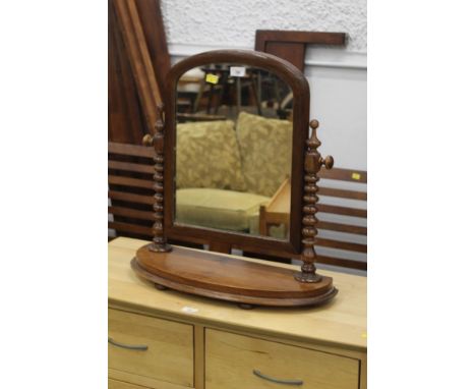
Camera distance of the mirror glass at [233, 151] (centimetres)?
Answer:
278.4 centimetres
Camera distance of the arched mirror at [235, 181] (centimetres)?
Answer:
277.7 centimetres
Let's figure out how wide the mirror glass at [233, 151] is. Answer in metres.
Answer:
0.305 metres
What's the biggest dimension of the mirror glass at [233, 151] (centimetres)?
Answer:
45.2 centimetres
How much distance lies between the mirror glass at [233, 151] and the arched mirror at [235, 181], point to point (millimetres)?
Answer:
83 millimetres
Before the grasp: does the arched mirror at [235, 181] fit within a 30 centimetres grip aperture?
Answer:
no
